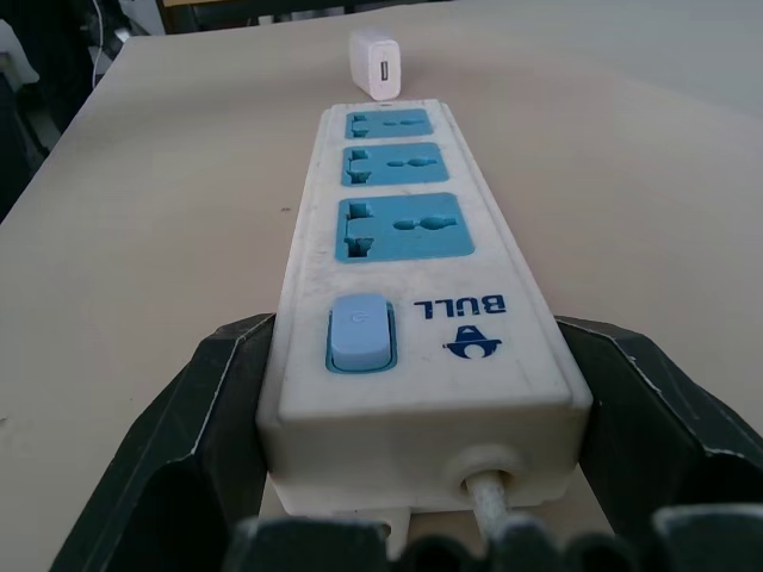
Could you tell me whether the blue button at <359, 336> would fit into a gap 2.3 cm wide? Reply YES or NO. YES.
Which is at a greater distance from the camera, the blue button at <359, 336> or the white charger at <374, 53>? The white charger.
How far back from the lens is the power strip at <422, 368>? About 7.8 cm.
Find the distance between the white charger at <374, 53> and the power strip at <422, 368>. About 26.7 cm.
